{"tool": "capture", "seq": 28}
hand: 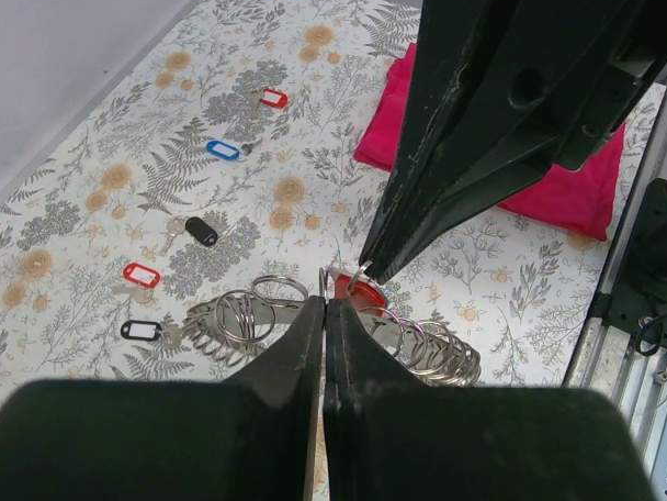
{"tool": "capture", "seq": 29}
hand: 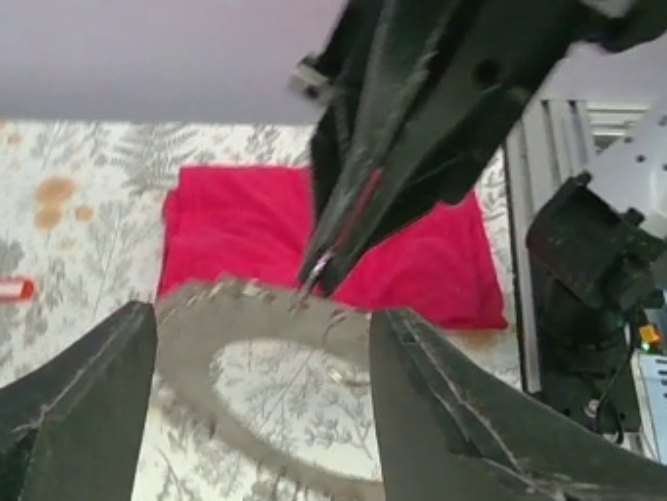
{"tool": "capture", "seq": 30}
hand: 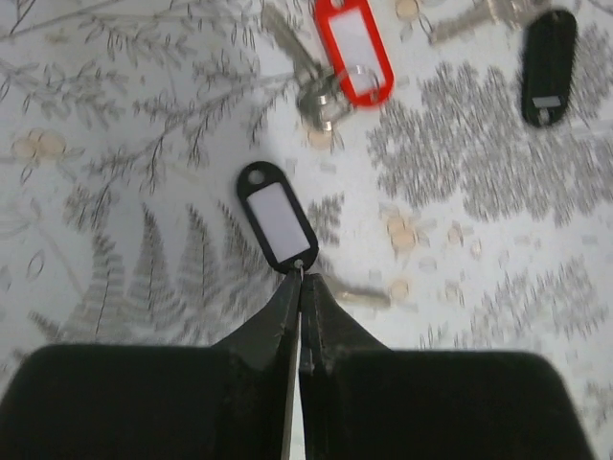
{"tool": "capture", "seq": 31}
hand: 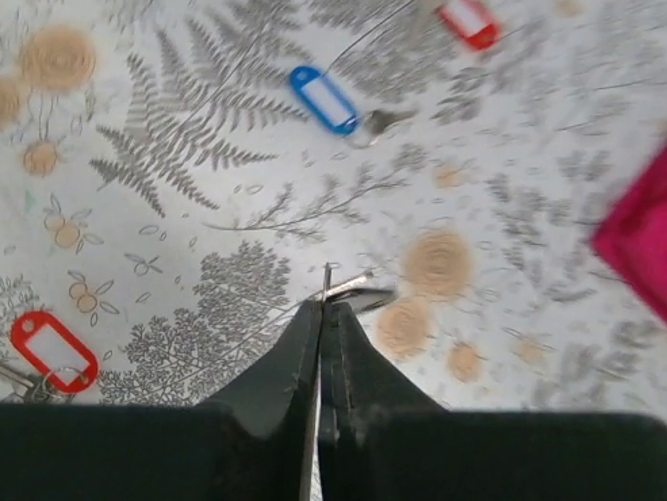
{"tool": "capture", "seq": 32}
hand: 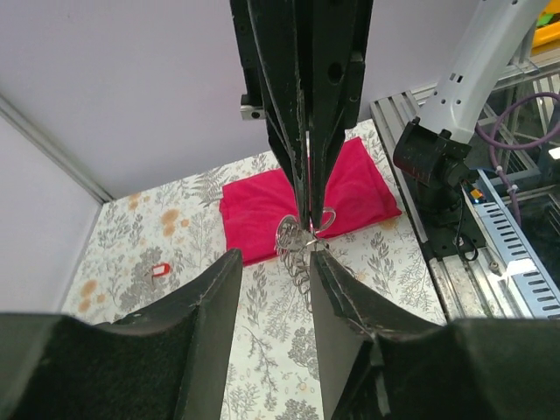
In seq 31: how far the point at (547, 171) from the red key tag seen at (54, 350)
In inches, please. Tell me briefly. They're about 11.3 inches apart.
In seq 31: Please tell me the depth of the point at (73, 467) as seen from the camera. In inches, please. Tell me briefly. About 1.2 inches.
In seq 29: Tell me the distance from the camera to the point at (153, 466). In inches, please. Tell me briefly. About 23.2 inches.
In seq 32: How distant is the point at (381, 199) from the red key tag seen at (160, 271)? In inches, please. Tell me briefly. Estimated: 17.1 inches.
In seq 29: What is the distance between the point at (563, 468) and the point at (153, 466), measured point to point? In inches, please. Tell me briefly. Estimated: 22.1 inches.
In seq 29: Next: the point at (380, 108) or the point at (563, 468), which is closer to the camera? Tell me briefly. It looks like the point at (563, 468) is nearer.
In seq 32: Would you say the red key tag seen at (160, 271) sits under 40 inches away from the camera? yes
